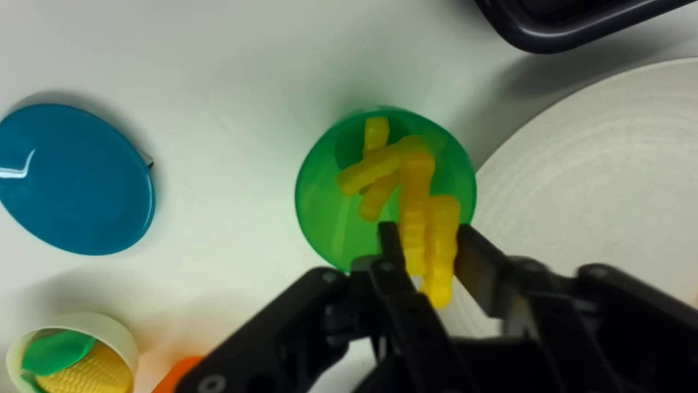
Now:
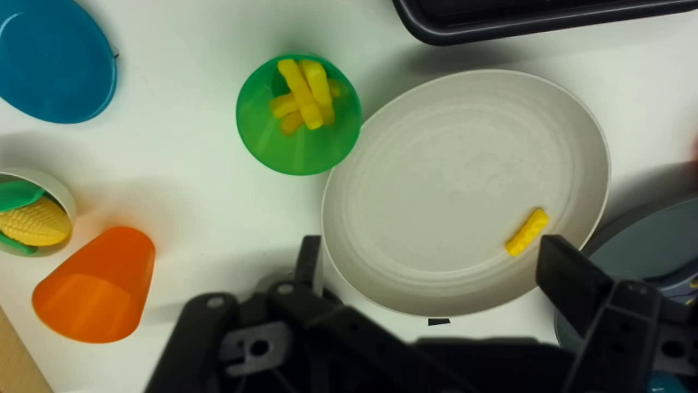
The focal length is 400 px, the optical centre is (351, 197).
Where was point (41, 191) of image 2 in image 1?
[92, 340]
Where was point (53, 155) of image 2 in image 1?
[103, 290]
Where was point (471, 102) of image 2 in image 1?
[614, 118]
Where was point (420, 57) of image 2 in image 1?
[526, 75]
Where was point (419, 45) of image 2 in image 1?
[524, 58]
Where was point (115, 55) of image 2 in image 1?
[149, 165]
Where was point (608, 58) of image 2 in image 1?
out of view
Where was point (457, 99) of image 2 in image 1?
[593, 118]
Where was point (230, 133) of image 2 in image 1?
[296, 225]
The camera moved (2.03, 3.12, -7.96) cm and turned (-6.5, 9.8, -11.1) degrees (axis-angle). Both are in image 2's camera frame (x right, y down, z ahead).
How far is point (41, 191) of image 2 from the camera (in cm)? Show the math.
Match in image 1: (92, 340)
Lens distortion: small
Corrected for the turn = (92, 340) rotated by (6.5, -9.8, 11.1) degrees = (-31, 243)
Parallax in x = -31 - 41 = -72 px
Pixels from centre = -31 - 351 = -382 px
Depth = (focal length * move right - pixels from centre * move ahead) / parallax = (400 * 2.03 - (-382) * (-7.96)) / (-72) = (812 - 3040.72) / (-72) = -2228.72 / (-72) = 31.0 cm
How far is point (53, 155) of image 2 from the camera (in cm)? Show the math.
Match in image 1: (103, 290)
Lens distortion: small
Corrected for the turn = (103, 290) rotated by (6.5, -9.8, 11.1) degrees = (-10, 191)
Parallax in x = -10 - 53 = -63 px
Pixels from centre = -10 - 351 = -361 px
Depth = (focal length * move right - pixels from centre * move ahead) / parallax = (400 * 2.03 - (-361) * (-7.96)) / (-63) = (812 - 2873.56) / (-63) = -2061.56 / (-63) = 32.7 cm
